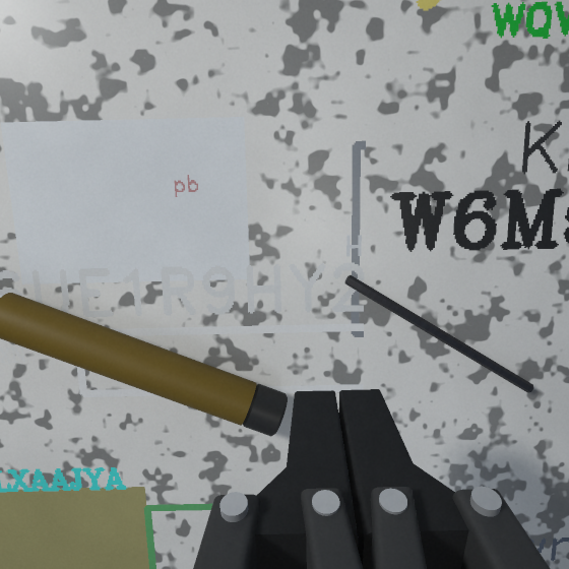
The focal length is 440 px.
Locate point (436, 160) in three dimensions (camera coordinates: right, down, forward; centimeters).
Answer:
(5.2, -4.2, 15.0)

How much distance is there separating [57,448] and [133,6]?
16.0 cm

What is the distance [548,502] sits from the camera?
0.573ft

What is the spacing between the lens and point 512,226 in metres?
0.154

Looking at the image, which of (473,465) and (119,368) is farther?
(473,465)

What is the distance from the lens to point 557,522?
17.6 centimetres

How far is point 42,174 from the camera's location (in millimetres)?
151

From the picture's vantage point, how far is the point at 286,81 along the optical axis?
14.6 cm

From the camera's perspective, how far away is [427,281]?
0.158m

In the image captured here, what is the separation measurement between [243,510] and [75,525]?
0.474ft

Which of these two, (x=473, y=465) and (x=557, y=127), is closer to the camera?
(x=557, y=127)

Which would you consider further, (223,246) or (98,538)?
(98,538)

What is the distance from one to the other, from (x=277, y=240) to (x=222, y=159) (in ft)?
0.110

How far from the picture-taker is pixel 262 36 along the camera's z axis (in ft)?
0.469

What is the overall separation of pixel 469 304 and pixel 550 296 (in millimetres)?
29

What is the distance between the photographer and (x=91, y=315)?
0.160m

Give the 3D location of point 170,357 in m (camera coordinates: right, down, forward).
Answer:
(-0.040, 0.025, 0.152)
